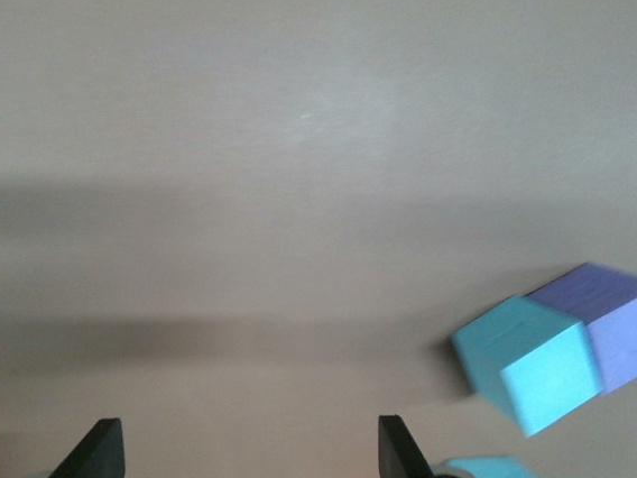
Prompt: Which way to the light blue cube near column 526, row 355 from the tool tip, left or right?
Response: right

Prompt: What movement along the gripper's own three axes takes its tips to the purple block?
Response: right: 235 mm, up: 23 mm, forward: 141 mm

Prompt: Tell me how much farther the gripper must advance to line up with the light blue cube near column 526, row 355.
Response: about 110 mm

